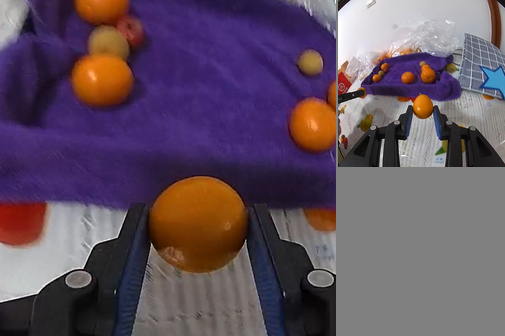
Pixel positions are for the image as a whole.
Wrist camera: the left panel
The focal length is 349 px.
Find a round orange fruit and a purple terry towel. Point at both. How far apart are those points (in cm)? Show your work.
Round orange fruit: at (198, 223), depth ≈ 10.9 cm
Purple terry towel: at (214, 128), depth ≈ 23.6 cm
Difference in the image plane ≈ 3.2 cm
Depth difference = 23.6 − 10.9 = 12.7 cm
Total distance = √(difference in the image plane² + depth difference²) = √(3.2² + 12.7²) = 13.1 cm
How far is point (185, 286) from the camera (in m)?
0.17
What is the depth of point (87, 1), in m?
0.24
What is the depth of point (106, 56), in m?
0.20
